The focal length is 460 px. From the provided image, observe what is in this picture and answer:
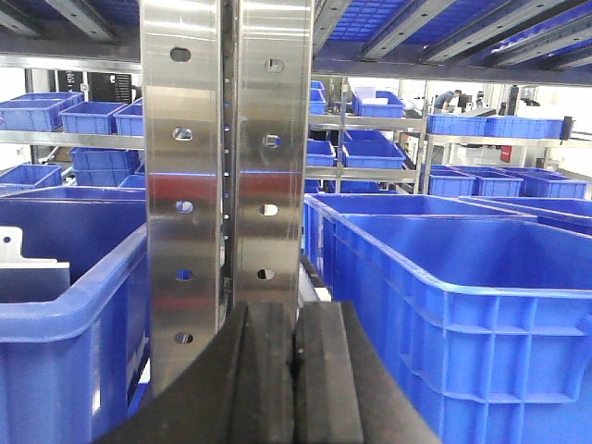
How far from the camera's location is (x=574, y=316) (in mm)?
290

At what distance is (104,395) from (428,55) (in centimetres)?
104.0

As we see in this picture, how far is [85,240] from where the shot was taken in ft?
2.170

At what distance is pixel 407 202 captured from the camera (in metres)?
1.208

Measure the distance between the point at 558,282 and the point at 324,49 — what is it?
715 millimetres

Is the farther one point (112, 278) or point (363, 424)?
point (112, 278)

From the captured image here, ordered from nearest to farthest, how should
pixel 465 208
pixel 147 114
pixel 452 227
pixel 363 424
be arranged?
pixel 363 424 → pixel 147 114 → pixel 452 227 → pixel 465 208

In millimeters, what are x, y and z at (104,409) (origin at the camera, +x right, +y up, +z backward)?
(-112, -128, -285)

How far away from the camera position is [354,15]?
0.869m

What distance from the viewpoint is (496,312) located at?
11.15 inches

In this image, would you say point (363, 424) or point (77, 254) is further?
point (77, 254)

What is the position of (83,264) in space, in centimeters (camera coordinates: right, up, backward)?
(-29.3, -8.9, -66.9)

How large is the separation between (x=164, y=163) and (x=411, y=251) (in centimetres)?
53.5

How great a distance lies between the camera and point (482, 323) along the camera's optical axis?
28.9cm

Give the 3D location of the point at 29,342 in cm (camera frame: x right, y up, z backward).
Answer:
(-11.8, -6.4, -21.2)

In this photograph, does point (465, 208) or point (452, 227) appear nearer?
point (452, 227)

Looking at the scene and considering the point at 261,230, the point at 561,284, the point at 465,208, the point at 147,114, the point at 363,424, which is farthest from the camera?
the point at 465,208

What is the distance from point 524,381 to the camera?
0.292m

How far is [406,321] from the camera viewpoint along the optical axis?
0.350 m

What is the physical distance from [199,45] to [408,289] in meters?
0.227

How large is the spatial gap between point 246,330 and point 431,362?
24.9 centimetres

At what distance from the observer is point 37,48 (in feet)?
3.320

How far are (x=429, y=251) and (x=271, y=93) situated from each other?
51.5 cm
